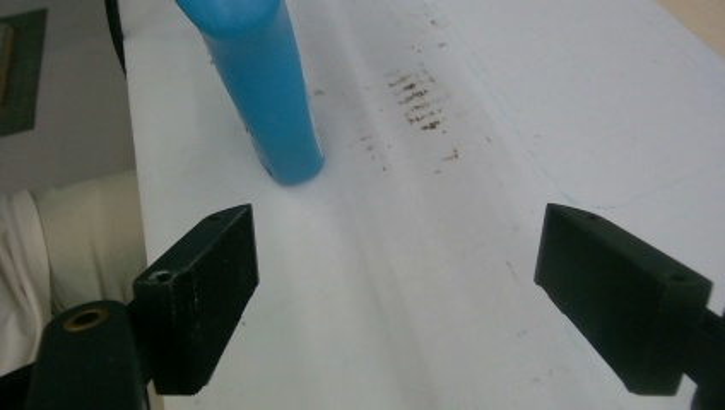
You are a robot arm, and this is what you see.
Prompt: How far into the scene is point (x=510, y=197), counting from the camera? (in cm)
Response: 27.4

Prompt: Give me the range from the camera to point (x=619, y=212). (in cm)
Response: 26.5

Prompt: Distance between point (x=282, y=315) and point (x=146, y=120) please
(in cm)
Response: 21.5

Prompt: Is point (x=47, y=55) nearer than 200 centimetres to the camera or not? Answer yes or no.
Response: Yes

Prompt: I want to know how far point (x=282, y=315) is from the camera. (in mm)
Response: 246

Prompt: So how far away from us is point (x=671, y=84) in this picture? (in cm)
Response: 31.3

